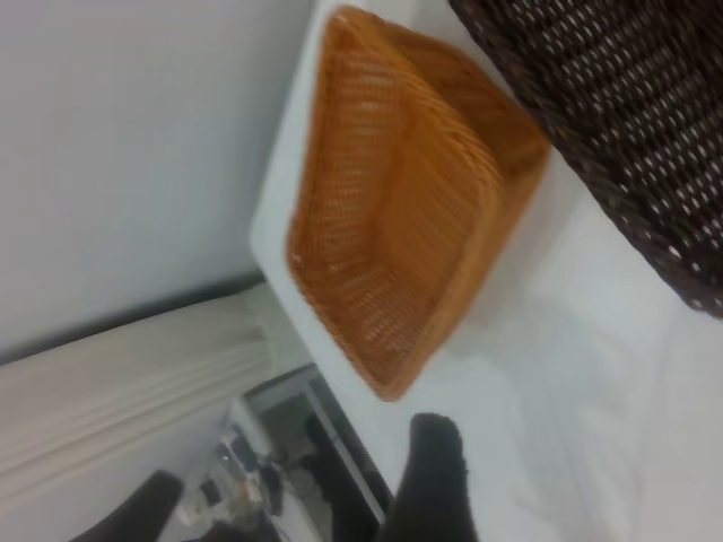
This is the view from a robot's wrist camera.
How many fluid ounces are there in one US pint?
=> There are 16 US fluid ounces in one US pint.
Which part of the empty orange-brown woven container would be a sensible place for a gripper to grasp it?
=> By its rim
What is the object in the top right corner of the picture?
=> It is a dark brown woven basket.
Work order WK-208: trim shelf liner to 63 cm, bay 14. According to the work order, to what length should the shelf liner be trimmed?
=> The shelf liner should be trimmed to 63 cm.
Which is closer: the brown basket at [407, 237], the black basket at [620, 124]?
=> black basket
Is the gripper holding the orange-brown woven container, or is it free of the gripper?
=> Free of the gripper
